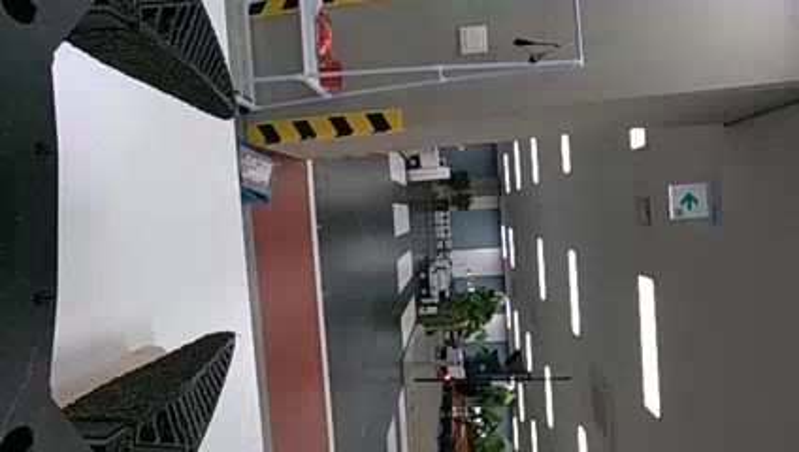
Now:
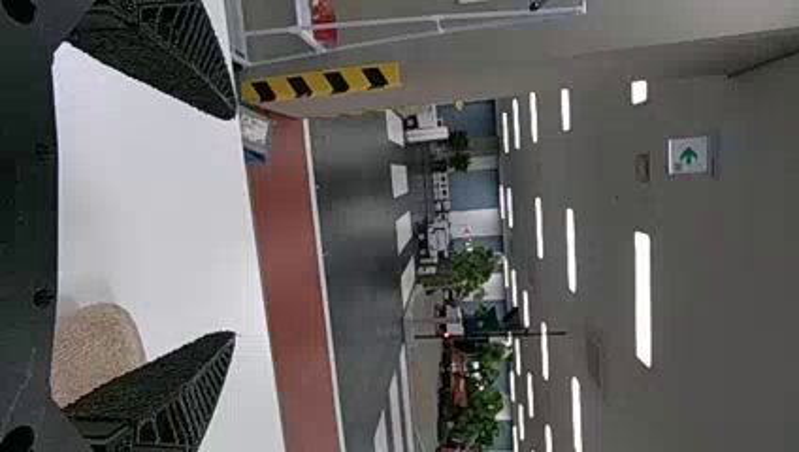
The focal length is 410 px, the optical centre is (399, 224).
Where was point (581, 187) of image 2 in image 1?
[584, 228]
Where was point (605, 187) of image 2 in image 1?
[607, 229]
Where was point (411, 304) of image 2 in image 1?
[411, 345]
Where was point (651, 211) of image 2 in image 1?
[652, 255]
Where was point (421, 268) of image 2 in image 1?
[421, 308]
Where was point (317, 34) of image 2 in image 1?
[323, 81]
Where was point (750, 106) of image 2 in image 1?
[748, 154]
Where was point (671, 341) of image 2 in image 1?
[680, 391]
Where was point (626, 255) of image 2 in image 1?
[630, 298]
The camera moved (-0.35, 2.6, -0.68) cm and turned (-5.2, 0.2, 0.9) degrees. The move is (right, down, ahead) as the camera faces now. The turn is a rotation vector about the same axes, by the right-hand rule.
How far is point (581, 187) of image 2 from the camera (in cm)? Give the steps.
Same point in image 1: (584, 228)
Lens distortion: small
Corrected for the turn = (584, 228) rotated by (5.2, -0.2, -0.9) degrees = (583, 188)
Parallax in x = 583 - 581 = 2 px, too small to triangulate
Estimated depth: about 548.1 cm
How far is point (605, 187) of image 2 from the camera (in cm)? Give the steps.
Same point in image 1: (607, 229)
Lens distortion: small
Corrected for the turn = (607, 229) rotated by (5.2, -0.2, -0.9) degrees = (606, 188)
Parallax in x = 606 - 605 = 1 px, too small to triangulate
Estimated depth: about 454.6 cm
